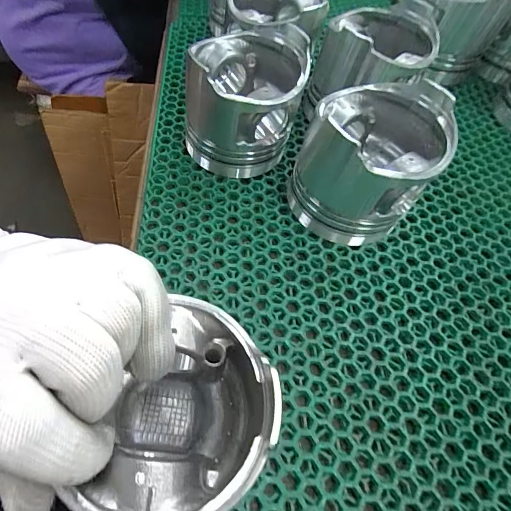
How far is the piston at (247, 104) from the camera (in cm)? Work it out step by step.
Edge pixels: (247, 31), (247, 178)
Real size ~ 12.2 cm
Apparent size = 178 - 31 = 147 px
Focal length ~ 350 px
Depth = focal length * real size / apparent size = 350 * 12.2 / 147 = 29.0 cm
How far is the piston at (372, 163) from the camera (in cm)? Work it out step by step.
Edge pixels: (295, 162), (451, 162)
Real size ~ 11.5 cm
Apparent size = 451 - 295 = 156 px
Depth = focal length * real size / apparent size = 350 * 11.5 / 156 = 25.8 cm
